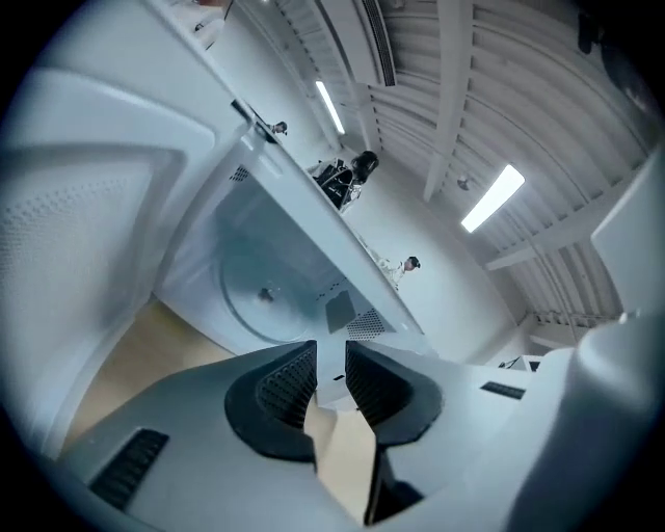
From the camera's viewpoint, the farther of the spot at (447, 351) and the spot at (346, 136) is the spot at (346, 136).
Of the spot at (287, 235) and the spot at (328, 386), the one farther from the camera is the spot at (287, 235).
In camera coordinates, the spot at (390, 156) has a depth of 3.04 m.
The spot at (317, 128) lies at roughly 3.16 m from the camera.
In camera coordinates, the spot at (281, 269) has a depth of 0.42 m.
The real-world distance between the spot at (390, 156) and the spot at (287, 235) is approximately 3.87 m.
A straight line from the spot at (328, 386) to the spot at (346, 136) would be 4.90 m long.
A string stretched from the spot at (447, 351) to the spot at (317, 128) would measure 5.59 m.
